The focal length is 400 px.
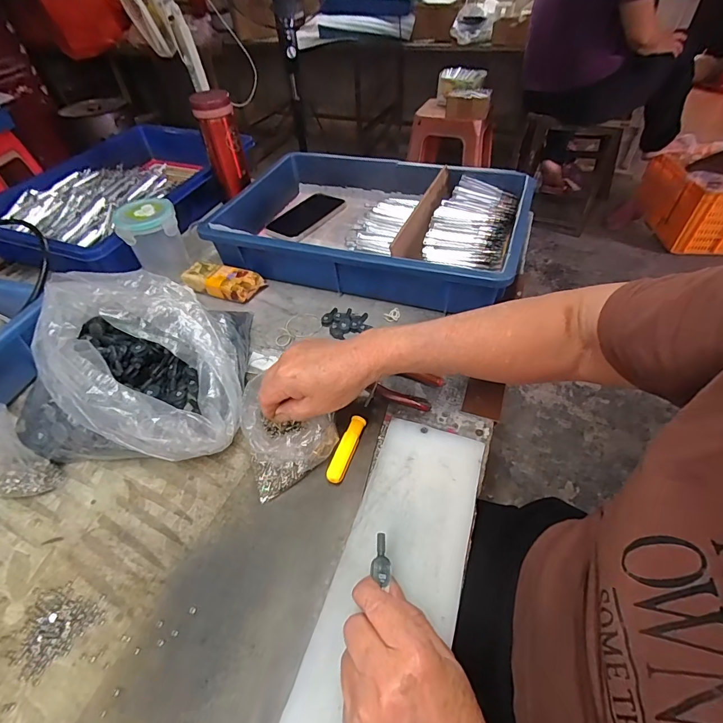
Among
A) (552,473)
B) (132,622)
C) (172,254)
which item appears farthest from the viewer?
(552,473)

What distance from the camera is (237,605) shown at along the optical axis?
0.306 metres

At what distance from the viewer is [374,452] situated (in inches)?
15.37

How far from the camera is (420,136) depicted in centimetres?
157.2

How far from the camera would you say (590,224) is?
5.450ft

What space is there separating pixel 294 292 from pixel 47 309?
280 millimetres

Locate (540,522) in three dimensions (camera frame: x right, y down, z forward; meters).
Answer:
(0.203, 0.182, 0.451)

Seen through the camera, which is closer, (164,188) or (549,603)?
(549,603)

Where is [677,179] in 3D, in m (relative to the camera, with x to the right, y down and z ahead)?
(1.222, -0.703, 1.541)

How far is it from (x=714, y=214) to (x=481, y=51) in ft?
3.234

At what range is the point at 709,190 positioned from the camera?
4.240 feet

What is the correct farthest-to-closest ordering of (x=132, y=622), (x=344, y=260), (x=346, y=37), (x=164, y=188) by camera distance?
1. (x=346, y=37)
2. (x=164, y=188)
3. (x=344, y=260)
4. (x=132, y=622)

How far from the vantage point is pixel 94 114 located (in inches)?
72.14

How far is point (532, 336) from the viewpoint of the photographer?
32.4 centimetres

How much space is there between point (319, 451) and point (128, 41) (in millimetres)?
2239

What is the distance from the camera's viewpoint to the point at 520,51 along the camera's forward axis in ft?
4.699

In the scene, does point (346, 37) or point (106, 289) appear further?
point (346, 37)

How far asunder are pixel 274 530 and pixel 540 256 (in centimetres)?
154.8

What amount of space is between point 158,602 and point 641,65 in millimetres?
1688

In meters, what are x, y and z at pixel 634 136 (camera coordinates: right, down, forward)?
(1.223, -1.011, 1.786)

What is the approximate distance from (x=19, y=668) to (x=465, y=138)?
1.755m

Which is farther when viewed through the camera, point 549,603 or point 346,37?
point 346,37

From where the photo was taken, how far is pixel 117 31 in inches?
67.98
